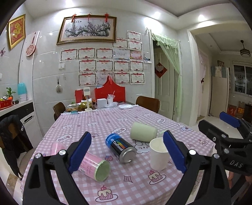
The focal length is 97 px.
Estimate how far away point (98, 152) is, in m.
0.328
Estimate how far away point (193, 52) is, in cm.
157.5
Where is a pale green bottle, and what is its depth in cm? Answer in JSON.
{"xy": [144, 131], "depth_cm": 37.6}
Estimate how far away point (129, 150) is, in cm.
26.7
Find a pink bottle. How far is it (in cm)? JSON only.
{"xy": [93, 165], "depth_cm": 19.0}
